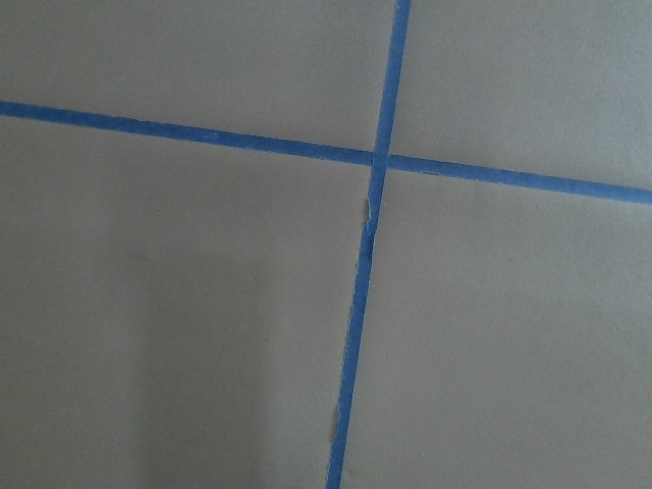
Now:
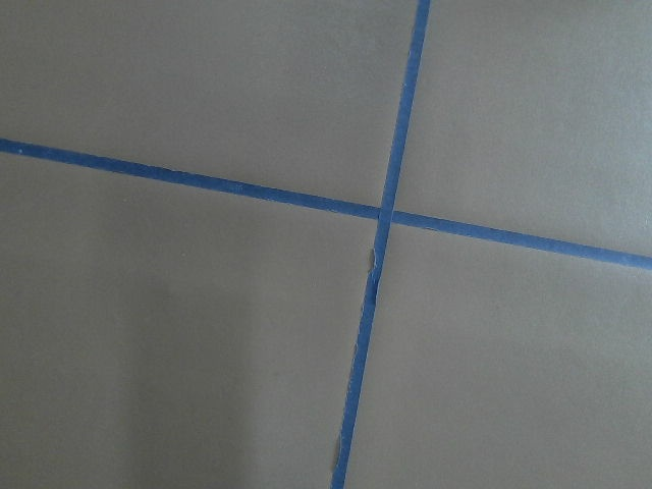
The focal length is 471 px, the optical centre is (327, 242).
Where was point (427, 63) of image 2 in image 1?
out of view
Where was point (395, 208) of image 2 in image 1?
[391, 151]
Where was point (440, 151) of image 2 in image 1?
[441, 83]
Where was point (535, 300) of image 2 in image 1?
[554, 249]
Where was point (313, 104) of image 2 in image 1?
[292, 36]
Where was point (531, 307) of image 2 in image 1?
[549, 257]
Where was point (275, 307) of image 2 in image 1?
[261, 267]
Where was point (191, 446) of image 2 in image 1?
[179, 418]
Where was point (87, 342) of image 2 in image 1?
[62, 312]
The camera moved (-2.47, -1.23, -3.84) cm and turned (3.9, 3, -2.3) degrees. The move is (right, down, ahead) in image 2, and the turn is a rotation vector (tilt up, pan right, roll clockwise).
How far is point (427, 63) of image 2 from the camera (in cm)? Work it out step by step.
Match in image 1: out of view, so can't triangulate
Depth by eye ≈ 37.9 cm
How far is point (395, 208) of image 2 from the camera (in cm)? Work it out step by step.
Match in image 1: (391, 151)
Lens distortion: small
With the camera's turn undone = (391, 151) rotated by (-3.9, -3, 2.3) degrees = (368, 186)
Disparity in x = 368 - 395 = -27 px
Pixels from centre = 368 - 327 = 41 px
Depth = (focal length * move right - pixels from centre * move ahead) / disparity = (471 * (-2.47) - 41 * (-3.84)) / (-27) = (-1163.37 - (-157.44)) / (-27) = -1005.93 / (-27) = 37.3 cm
